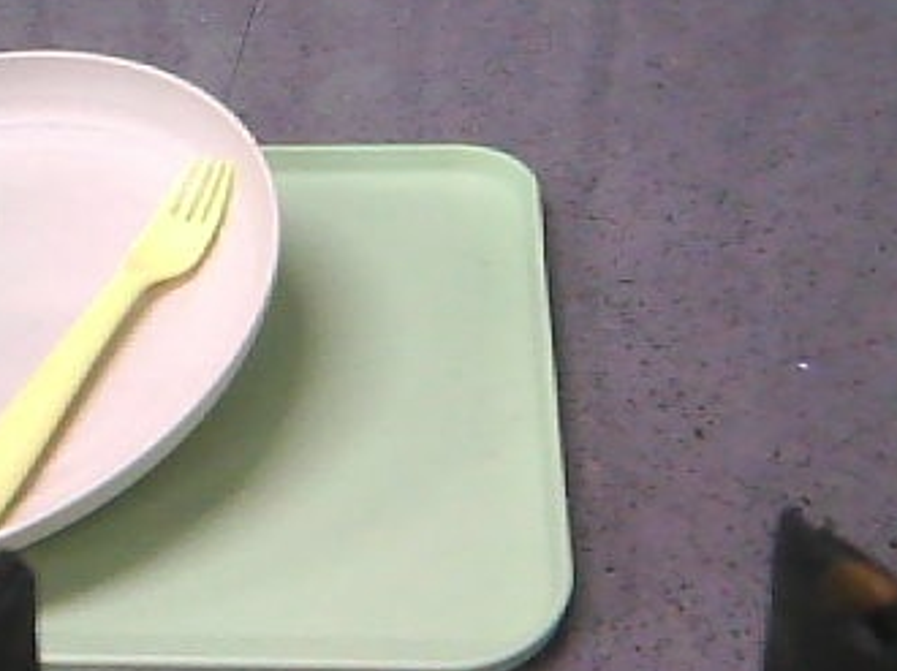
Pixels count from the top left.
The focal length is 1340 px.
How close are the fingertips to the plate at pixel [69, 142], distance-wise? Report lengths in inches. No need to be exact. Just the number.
17
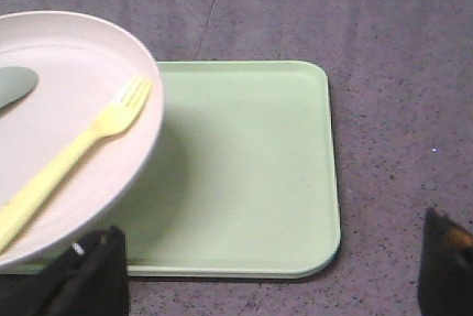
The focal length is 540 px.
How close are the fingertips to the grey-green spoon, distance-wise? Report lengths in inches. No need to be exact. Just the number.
15
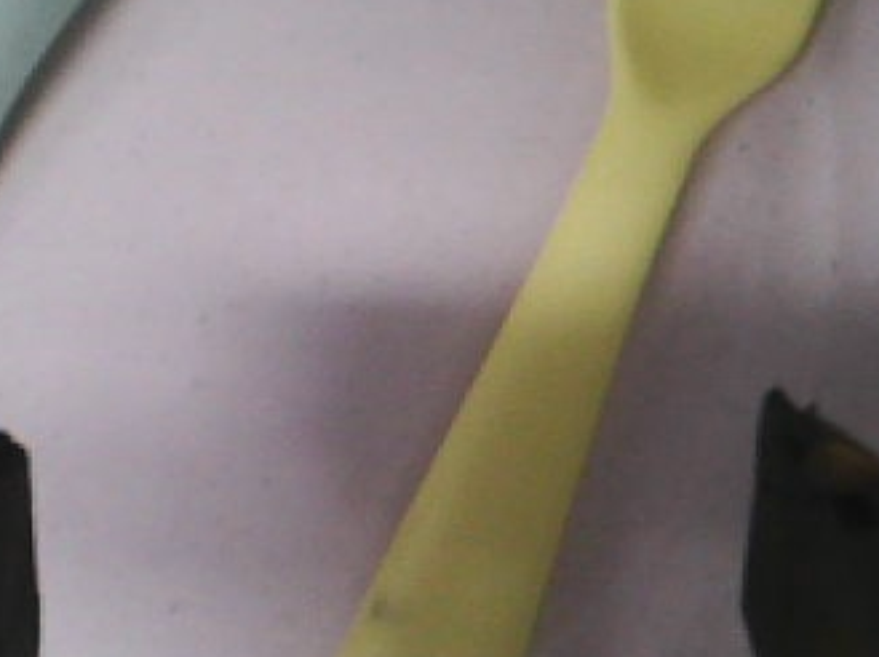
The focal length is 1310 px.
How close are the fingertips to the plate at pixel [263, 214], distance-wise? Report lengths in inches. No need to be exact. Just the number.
3
